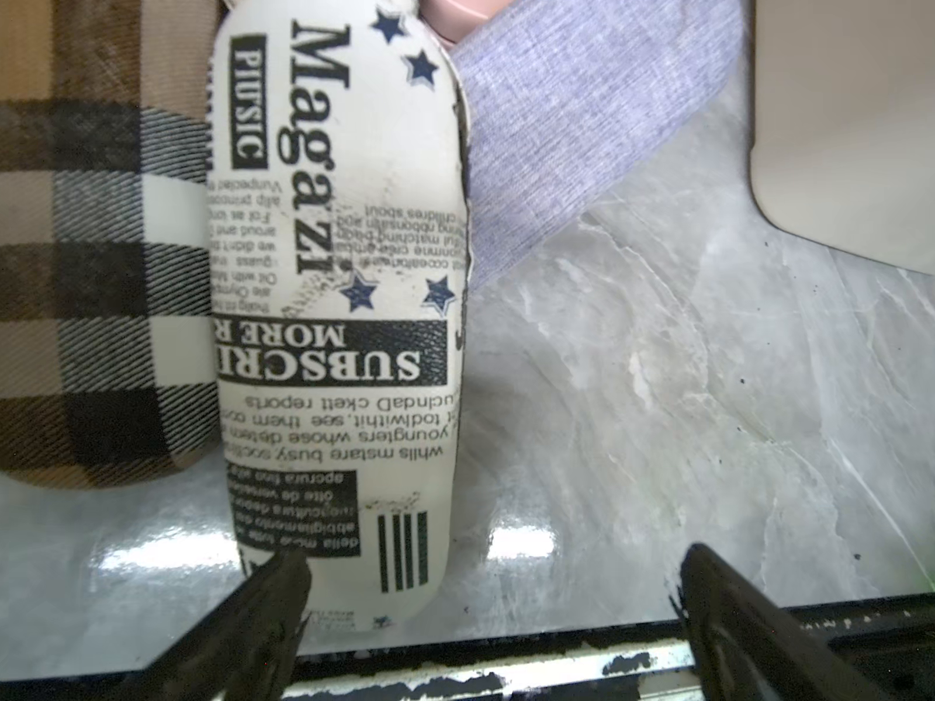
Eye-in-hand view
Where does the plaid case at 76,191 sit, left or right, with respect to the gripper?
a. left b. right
a

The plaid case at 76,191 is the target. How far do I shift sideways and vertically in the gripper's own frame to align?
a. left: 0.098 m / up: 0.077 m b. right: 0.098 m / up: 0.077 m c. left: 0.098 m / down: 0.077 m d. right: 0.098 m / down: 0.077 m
a

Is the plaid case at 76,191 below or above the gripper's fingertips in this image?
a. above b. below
a

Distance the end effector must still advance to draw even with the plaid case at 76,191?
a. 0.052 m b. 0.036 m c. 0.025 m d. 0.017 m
b

